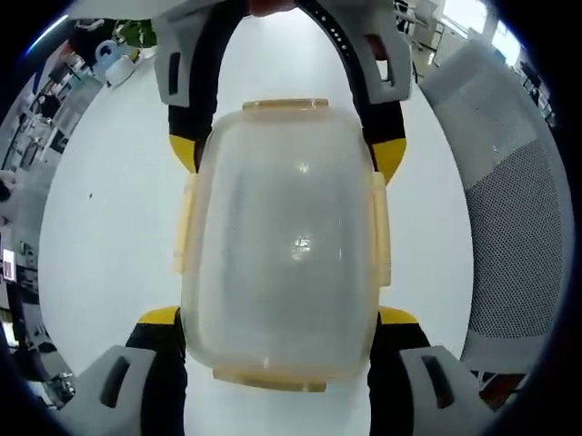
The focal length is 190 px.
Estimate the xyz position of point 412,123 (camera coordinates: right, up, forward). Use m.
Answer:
(0.163, 0.124, 0.189)

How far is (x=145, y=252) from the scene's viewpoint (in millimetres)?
176

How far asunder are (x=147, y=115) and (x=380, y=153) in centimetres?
37.5

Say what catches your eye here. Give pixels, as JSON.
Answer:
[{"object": "clear plastic container", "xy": [282, 236]}, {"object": "white table", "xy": [109, 236]}]

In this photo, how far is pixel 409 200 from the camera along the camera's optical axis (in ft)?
0.538

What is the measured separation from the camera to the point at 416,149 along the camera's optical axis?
179 mm

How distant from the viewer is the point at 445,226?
6.01 inches

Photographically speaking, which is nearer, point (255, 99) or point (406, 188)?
point (406, 188)

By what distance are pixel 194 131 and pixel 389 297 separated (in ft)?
0.648

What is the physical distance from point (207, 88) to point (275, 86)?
178 millimetres

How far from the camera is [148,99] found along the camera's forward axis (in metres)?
0.266

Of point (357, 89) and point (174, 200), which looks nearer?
point (357, 89)

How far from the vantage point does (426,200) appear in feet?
0.532

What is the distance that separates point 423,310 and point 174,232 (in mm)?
263

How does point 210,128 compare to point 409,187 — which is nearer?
point 210,128

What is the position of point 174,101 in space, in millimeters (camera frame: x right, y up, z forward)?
(-66, 69, 82)

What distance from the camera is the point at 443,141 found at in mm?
180

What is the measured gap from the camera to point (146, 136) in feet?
0.747
